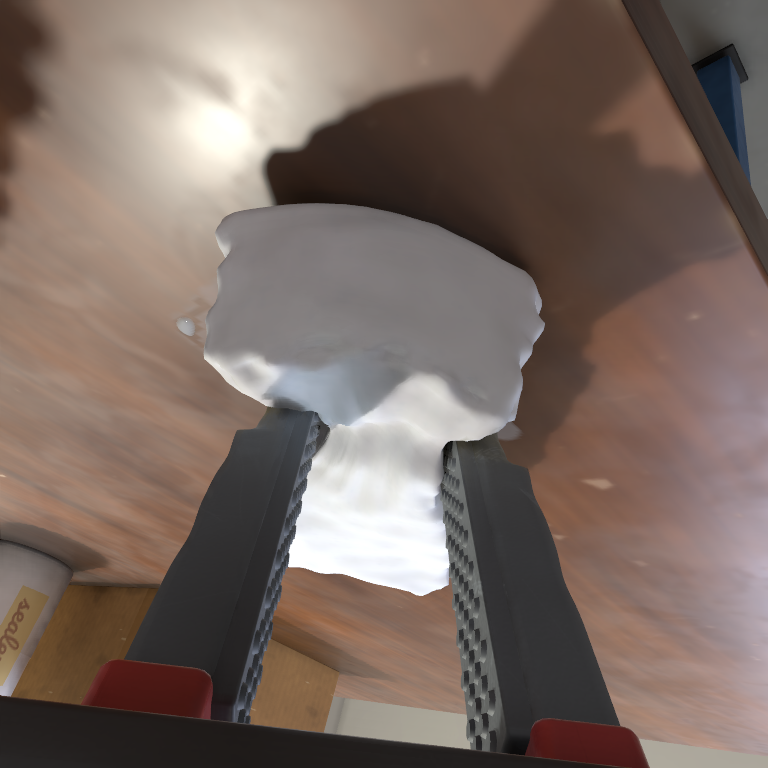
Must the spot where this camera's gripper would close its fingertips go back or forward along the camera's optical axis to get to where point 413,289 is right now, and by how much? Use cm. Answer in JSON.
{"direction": "back", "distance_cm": 4.0}

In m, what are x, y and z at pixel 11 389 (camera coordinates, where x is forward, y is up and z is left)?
(0.278, -0.002, 0.161)

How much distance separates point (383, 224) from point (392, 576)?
4.92 inches

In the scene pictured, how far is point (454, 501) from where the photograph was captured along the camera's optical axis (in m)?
0.128

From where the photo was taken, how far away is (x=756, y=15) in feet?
2.557

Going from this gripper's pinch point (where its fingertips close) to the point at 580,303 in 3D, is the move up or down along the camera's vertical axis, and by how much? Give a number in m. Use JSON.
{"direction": "up", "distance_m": 0.025}

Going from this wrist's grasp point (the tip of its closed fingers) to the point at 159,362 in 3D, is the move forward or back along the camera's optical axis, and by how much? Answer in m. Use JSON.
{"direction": "forward", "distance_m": 0.059}

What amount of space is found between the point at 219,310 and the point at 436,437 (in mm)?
51

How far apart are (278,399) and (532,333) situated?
0.056m

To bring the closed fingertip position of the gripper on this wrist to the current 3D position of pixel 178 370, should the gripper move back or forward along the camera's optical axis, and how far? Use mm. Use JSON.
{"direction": "forward", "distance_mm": 60}

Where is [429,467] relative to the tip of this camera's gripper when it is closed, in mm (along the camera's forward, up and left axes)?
(-27, -12, -11)

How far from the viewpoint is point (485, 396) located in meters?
0.123

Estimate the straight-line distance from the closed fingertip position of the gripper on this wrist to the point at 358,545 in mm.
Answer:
52

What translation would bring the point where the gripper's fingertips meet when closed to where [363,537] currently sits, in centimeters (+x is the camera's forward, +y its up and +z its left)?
(2.0, -3.9, 0.5)

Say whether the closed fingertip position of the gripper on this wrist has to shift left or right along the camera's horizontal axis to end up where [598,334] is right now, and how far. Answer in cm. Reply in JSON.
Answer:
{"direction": "right", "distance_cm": 5.4}

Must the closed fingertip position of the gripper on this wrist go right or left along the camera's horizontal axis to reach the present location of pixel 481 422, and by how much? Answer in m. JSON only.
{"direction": "right", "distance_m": 0.019}

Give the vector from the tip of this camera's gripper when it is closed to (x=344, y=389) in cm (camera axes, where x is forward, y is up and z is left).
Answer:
(-3.9, 0.5, 0.7)

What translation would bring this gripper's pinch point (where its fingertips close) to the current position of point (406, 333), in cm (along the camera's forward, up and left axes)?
(-4.7, 1.5, -0.5)

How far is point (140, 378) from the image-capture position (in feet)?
0.789

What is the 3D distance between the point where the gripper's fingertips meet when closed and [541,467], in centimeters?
8.0
